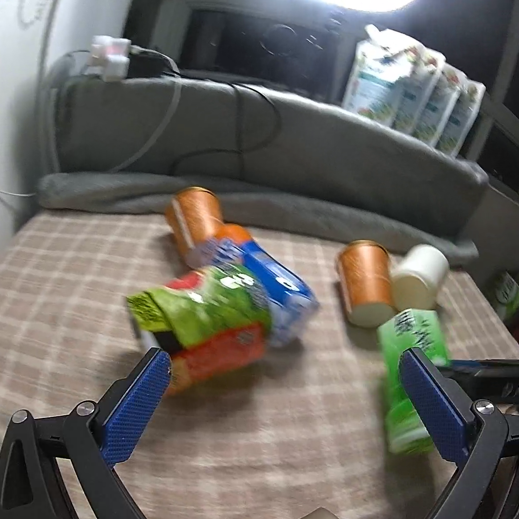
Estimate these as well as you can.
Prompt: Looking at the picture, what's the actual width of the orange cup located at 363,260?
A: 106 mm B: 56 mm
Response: B: 56 mm

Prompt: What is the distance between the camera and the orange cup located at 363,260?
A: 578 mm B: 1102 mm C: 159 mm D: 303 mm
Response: D: 303 mm

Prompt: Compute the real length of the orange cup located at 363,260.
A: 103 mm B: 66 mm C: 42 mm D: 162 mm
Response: A: 103 mm

